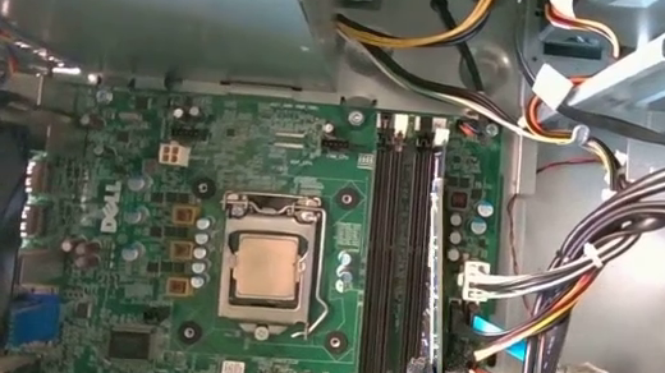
the CPU socket, width
[cm] No need to be exact.
5cm
What's the range from the camera to the CPU socket (cm)? No need to be exact.
26cm
